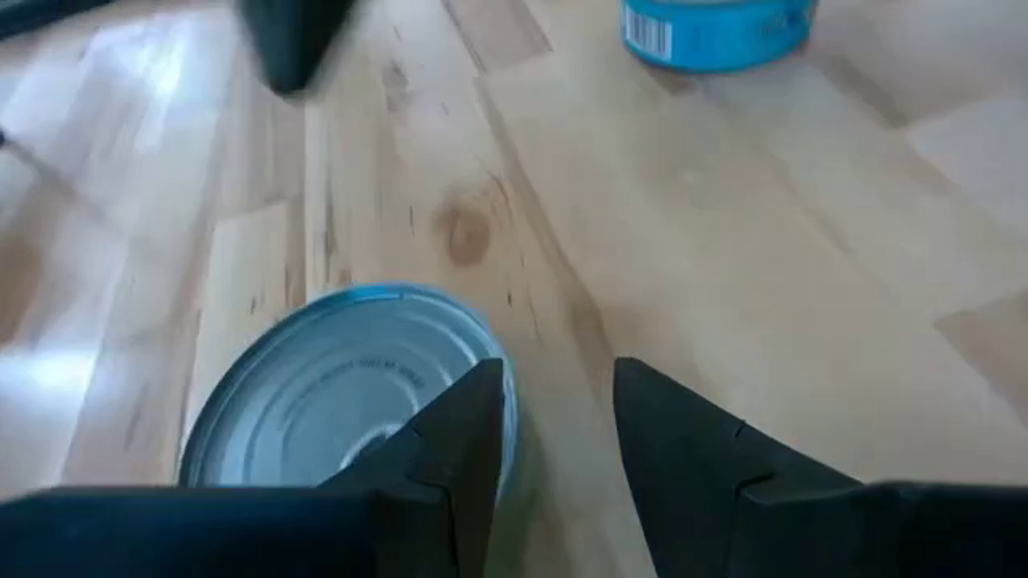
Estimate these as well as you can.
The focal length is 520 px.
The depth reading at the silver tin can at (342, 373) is 15 centimeters.
